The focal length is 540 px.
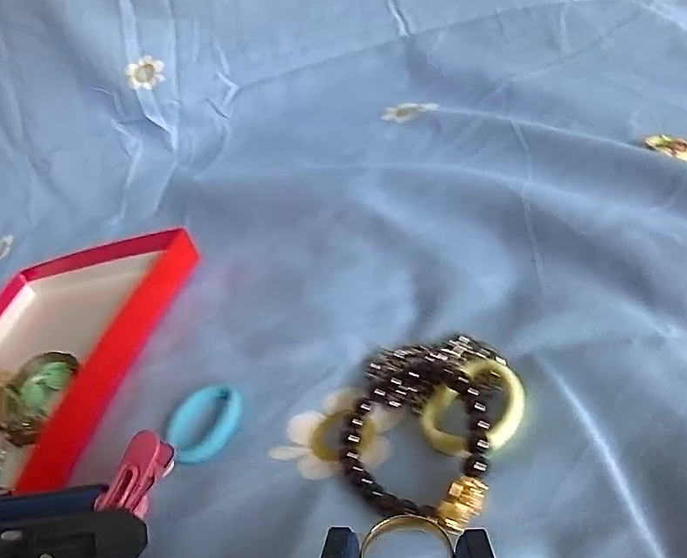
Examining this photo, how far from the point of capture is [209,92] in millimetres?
560

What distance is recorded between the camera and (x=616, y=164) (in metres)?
0.263

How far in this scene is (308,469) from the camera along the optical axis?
19.0cm

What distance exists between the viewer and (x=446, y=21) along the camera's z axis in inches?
18.47

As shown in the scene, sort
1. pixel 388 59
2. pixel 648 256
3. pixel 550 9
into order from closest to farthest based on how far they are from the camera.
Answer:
pixel 648 256 → pixel 550 9 → pixel 388 59

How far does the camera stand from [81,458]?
0.246 meters

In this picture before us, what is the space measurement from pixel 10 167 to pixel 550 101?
27.82 inches

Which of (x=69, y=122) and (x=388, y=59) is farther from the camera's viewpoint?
(x=69, y=122)

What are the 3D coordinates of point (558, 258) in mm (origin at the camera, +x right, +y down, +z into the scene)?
(94, -12, 227)

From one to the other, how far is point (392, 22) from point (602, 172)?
1.041ft

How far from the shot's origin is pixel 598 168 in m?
0.268

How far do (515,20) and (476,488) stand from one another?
433 mm

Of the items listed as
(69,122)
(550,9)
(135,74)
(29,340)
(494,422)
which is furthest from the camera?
(69,122)

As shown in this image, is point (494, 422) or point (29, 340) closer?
point (494, 422)

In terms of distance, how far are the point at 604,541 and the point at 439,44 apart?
0.450m

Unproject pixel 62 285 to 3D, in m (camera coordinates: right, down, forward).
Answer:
(-0.242, -0.006, 0.422)

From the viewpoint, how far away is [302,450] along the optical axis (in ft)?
0.651

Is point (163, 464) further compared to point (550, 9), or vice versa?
point (550, 9)

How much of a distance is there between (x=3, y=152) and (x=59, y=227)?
0.206 metres

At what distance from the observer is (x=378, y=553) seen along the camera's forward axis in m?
0.147

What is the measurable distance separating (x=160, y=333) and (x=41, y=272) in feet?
0.647

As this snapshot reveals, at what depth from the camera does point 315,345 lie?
0.248 metres

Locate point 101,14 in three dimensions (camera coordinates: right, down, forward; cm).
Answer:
(-30.0, -34.4, 56.6)
